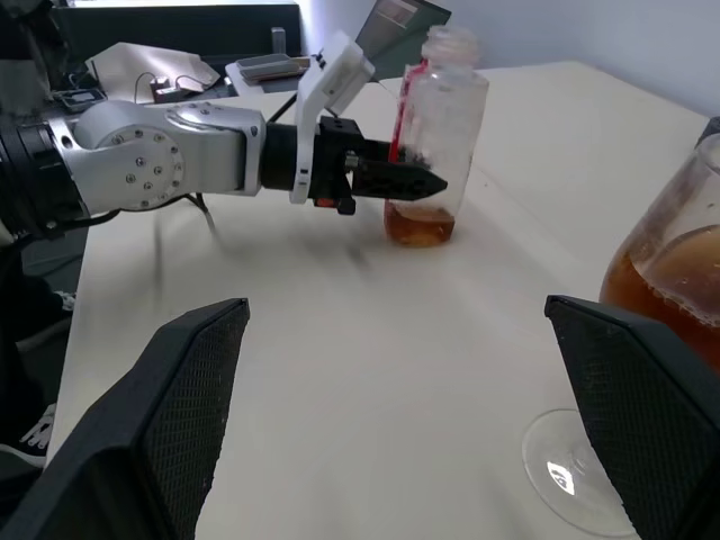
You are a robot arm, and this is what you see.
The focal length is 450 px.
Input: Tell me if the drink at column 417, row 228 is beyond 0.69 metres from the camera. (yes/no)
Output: no
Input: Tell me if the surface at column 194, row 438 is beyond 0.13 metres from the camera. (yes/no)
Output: no
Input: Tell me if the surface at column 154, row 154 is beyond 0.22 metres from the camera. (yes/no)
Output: yes
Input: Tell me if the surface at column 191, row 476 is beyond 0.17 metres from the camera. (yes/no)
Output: no
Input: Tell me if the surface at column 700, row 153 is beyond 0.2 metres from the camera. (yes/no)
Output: no
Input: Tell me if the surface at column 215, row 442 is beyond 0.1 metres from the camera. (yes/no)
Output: no
